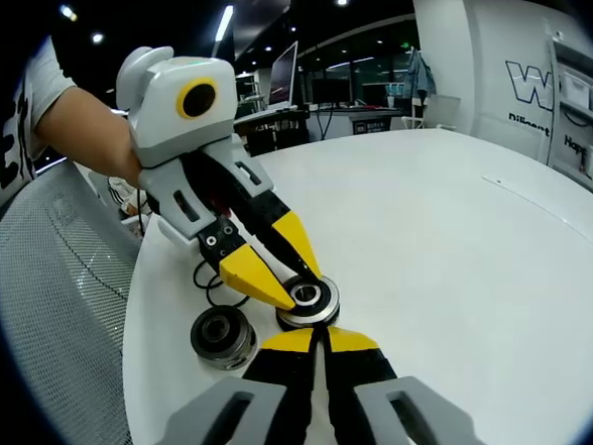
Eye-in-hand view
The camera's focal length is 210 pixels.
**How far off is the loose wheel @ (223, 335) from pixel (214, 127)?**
12 centimeters

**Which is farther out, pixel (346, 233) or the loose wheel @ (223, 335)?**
Pixel (346, 233)

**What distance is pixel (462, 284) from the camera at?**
12 centimeters

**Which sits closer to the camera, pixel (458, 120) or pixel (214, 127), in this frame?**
Pixel (214, 127)

